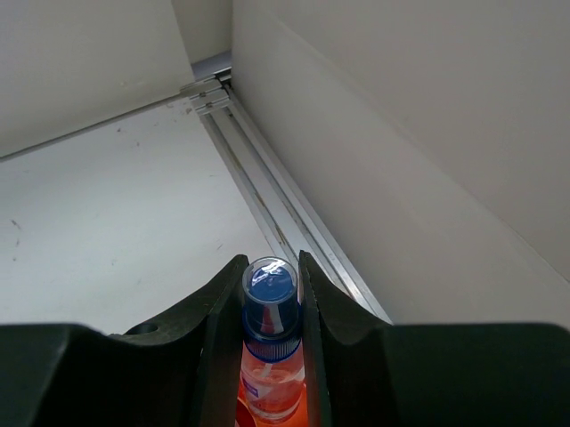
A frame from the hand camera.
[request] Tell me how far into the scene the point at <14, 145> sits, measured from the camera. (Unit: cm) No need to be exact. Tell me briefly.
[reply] The estimated depth of the point at <14, 145> from the camera is 50 centimeters.
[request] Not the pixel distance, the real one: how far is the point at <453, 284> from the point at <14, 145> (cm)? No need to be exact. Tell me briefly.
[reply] The distance separating the point at <453, 284> and the point at <14, 145> is roughly 58 centimeters.
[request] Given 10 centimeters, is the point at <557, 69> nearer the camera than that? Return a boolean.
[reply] False
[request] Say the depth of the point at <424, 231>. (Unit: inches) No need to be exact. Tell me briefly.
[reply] The distance between the lens and the point at <424, 231> is 12 inches.
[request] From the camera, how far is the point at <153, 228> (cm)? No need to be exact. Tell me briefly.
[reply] Seen from the camera, the point at <153, 228> lies at a depth of 41 centimeters.
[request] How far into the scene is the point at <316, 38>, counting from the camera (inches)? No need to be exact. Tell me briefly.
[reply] In camera coordinates, the point at <316, 38> has a depth of 13 inches.
